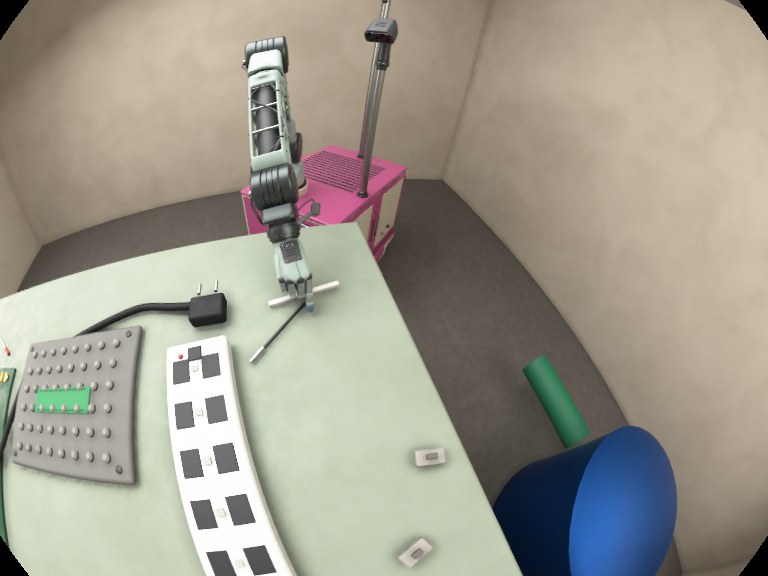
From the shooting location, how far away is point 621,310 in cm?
126.0

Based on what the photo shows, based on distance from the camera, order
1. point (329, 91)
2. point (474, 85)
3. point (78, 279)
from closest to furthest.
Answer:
point (78, 279) < point (329, 91) < point (474, 85)

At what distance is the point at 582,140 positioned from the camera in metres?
1.277

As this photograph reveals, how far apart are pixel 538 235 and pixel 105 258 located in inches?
135.51

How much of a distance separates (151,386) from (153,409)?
0.155 feet

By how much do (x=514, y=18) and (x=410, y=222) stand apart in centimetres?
208.5

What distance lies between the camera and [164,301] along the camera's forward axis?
0.487m

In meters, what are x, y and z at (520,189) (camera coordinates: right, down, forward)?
(1.086, -0.783, 1.911)

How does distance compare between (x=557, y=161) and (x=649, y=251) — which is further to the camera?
(x=557, y=161)

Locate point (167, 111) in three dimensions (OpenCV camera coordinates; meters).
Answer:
(-1.691, -1.378, 1.357)

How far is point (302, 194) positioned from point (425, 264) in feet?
3.364

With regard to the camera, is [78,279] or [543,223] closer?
[78,279]

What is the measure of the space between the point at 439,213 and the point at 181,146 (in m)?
2.335

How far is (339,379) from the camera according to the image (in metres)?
0.458

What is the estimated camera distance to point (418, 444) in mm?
399

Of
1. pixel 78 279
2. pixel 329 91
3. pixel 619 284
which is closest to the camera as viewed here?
pixel 78 279

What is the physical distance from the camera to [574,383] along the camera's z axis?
135.5 centimetres

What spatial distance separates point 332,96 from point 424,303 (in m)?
1.799

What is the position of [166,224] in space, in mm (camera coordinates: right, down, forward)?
(-1803, -526, 1743)

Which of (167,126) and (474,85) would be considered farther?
(474,85)

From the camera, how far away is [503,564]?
0.829ft

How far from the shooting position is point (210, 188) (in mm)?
2027

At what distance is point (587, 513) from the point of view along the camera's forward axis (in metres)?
0.441
